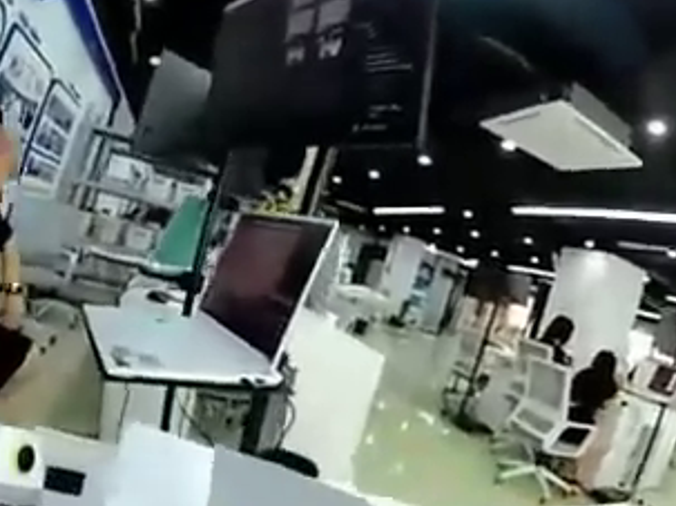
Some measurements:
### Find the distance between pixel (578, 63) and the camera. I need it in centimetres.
Maybe 266.6 centimetres.

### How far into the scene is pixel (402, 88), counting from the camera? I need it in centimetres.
It's roughly 60.2 centimetres from the lens.

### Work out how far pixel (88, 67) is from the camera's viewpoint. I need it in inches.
141.6 inches or so.

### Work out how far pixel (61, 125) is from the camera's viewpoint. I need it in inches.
About 135.8 inches from the camera.

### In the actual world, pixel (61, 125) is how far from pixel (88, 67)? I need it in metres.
Around 0.600 metres, point to point.

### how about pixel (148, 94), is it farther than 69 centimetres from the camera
yes

